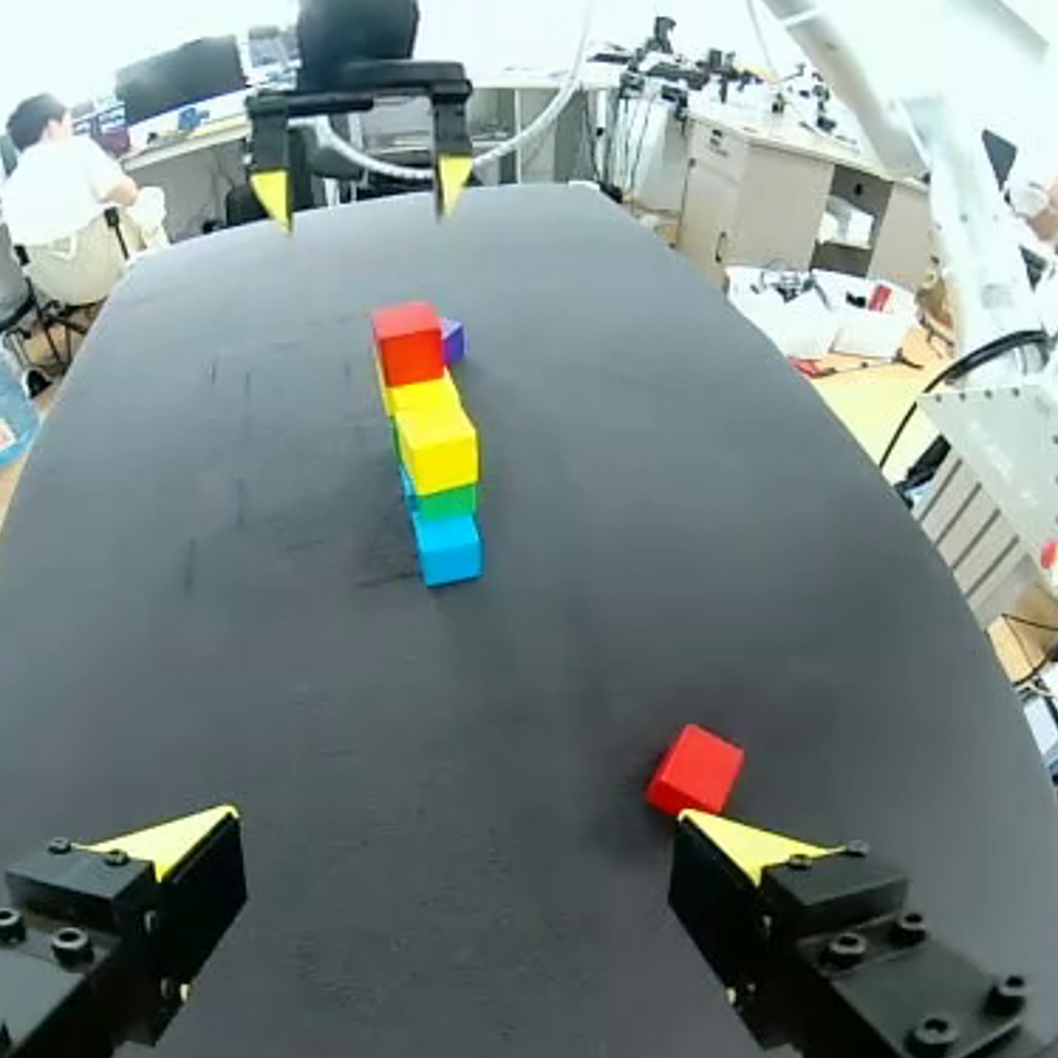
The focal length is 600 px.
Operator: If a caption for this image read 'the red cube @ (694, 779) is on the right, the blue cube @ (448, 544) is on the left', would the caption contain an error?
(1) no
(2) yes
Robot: 1
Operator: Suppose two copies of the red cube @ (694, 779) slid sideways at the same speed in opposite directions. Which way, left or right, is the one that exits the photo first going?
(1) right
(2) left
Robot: 1
